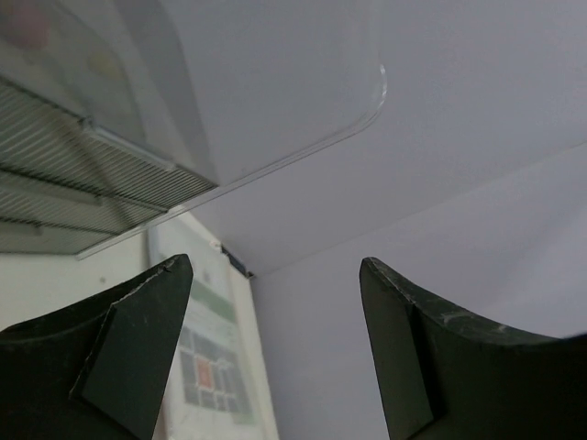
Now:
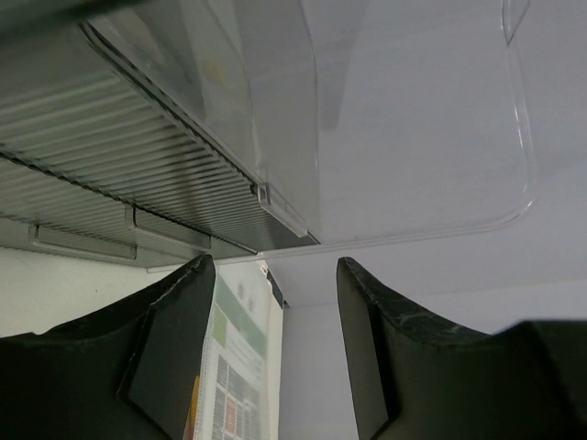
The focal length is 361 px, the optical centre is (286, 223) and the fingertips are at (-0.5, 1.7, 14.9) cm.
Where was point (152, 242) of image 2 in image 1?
[54, 216]
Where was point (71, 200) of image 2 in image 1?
out of view
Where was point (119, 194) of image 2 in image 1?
out of view
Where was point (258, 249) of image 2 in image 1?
[167, 206]
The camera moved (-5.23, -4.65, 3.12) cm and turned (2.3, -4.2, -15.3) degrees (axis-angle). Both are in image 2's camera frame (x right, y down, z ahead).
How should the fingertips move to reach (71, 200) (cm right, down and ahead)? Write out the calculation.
Match in image 1: out of view, so can't triangulate
Estimated depth ≈ 13.5 cm
Right of the camera ≈ -8.2 cm
Down from the camera ≈ -0.9 cm
Offset = (right, down, depth) - fingertips = (-8.2, -0.9, 13.5) - (-0.5, 1.7, 14.9) = (-7.7, -2.6, -1.4) cm
Between the fingers? no
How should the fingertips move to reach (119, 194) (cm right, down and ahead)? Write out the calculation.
Match in image 1: out of view, so can't triangulate
Estimated depth ≈ 13.6 cm
Right of the camera = (x - centre x) · depth / focal length = (119 - 286) · 13.6 / 361 = -6.3 cm
Down from the camera = (y - centre y) · depth / focal length = (194 - 223) · 13.6 / 361 = -1.1 cm
Offset = (right, down, depth) - fingertips = (-6.3, -1.1, 13.6) - (-0.5, 1.7, 14.9) = (-5.8, -2.8, -1.3) cm
Between the fingers? no
